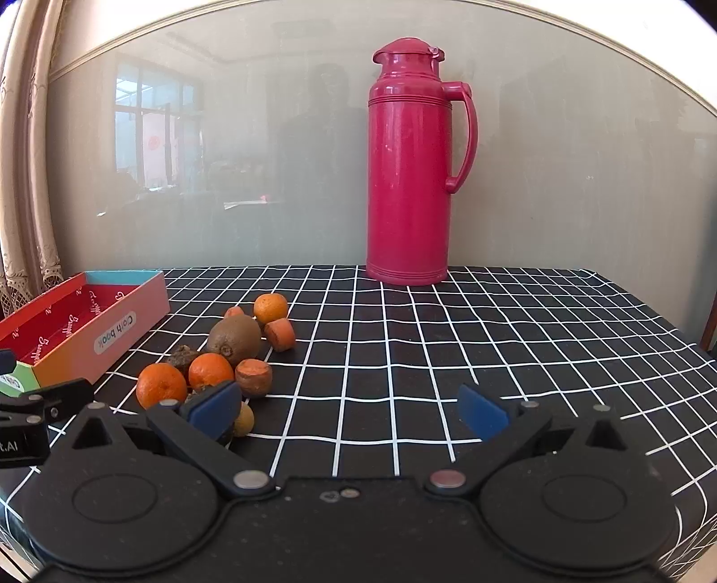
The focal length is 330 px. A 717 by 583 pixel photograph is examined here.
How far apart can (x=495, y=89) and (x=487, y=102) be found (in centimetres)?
3.5

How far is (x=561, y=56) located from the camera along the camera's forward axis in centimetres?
42.6

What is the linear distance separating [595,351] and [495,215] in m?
0.34

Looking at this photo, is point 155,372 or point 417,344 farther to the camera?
point 417,344

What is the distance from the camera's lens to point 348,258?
61.4cm

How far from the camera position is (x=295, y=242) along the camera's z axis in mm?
607

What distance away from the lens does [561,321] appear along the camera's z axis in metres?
0.38

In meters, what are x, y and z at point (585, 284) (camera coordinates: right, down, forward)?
(0.428, -0.038, 0.502)

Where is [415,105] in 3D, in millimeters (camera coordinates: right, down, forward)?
(90, -279, 401)

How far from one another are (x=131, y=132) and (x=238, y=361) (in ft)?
1.99

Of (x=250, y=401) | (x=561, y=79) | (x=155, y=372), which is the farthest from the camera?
(x=561, y=79)

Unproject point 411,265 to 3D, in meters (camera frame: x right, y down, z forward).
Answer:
(0.088, -0.059, 0.489)

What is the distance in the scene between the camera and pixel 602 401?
229mm

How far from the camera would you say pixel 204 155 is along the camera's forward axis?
1.796 feet

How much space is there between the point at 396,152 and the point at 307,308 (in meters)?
0.25

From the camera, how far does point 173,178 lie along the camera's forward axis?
564mm

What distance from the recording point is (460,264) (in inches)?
23.84

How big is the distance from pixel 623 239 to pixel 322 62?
28.73 inches

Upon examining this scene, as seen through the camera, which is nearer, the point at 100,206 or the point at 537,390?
the point at 537,390

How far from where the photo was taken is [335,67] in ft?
1.58

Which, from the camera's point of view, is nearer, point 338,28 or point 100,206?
point 338,28

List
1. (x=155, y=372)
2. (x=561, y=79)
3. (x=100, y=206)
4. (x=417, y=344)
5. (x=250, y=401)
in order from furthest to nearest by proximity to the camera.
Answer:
(x=100, y=206) → (x=561, y=79) → (x=417, y=344) → (x=250, y=401) → (x=155, y=372)

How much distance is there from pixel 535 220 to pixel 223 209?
23.68 inches
